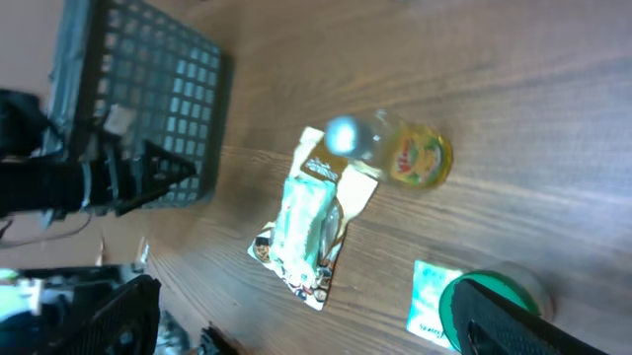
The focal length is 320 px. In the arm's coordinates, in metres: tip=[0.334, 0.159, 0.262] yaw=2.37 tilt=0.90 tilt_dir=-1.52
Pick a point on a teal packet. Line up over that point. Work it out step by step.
Teal packet: pixel (433, 277)
Where the gripper would land: (515, 245)
Error right in the image: about -0.066 m
Error up in the image: about -0.034 m
Image right, in the arm's axes = (cos(yaw), sin(yaw)) = (cos(2.37), sin(2.37)) = (-0.717, 0.697)
Image up, in the arm's axes = (-sin(yaw), cos(yaw)) = (-0.697, -0.717)
Move = error right * image right + error up * image up = -0.066 * (-0.717, 0.697) + (-0.034) * (-0.697, -0.717) = (0.071, -0.022) m
Goal = tip + move = (0.334, 0.159) + (0.071, -0.022) = (0.405, 0.137) m
Distance to move = sqrt(0.071^2 + (-0.022)^2) = 0.074 m
Lined up already (within 0.02 m)? 0.074 >= 0.02, so no
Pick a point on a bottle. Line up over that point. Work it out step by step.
Bottle: pixel (396, 149)
Where the gripper would land: (515, 245)
Error right in the image: about -0.060 m
Error up in the image: about 0.080 m
Image right, in the arm's axes = (cos(yaw), sin(yaw)) = (cos(2.37), sin(2.37)) = (-0.717, 0.697)
Image up, in the arm's axes = (-sin(yaw), cos(yaw)) = (-0.697, -0.717)
Move = error right * image right + error up * image up = -0.060 * (-0.717, 0.697) + 0.080 * (-0.697, -0.717) = (-0.013, -0.099) m
Goal = tip + move = (0.334, 0.159) + (-0.013, -0.099) = (0.321, 0.060) m
Distance to move = sqrt((-0.013)^2 + (-0.099)^2) = 0.100 m
Lined up already (within 0.02 m)? 0.100 >= 0.02, so no
